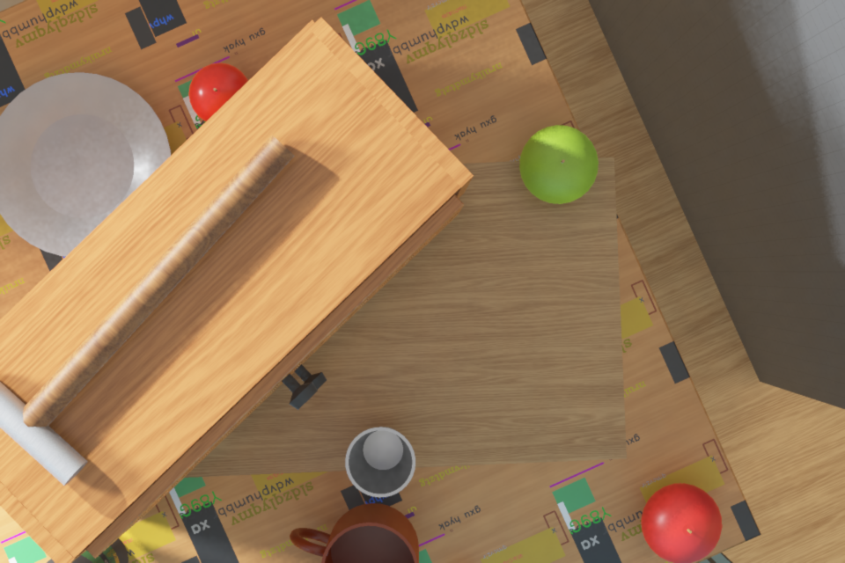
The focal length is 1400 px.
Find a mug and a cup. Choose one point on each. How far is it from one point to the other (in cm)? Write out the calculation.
Mug: at (363, 537), depth ≈ 140.0 cm
Cup: at (380, 462), depth ≈ 139.8 cm
Difference in the image plane ≈ 7.8 cm
Depth difference = 140.0 - 139.8 = 0.2 cm
Total distance = √(difference in the image plane² + depth difference²) = √(7.8² + 0.2²) = 7.8 cm
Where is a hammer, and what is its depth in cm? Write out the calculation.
Position in the image: (130, 317)
Opposite edges: (22, 446), (289, 152)
Span in the image = √((289 - 22)² + (446 - 152)²) = 397 px
Real span ≈ 31.9 cm
Depth = focal length · real span / span in the image = 1400 · 31.9 / 397 = 112.5 cm
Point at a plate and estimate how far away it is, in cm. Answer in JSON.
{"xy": [74, 157], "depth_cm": 139.6}
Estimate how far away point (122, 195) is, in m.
1.40
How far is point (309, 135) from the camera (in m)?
1.15
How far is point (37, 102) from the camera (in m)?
1.39
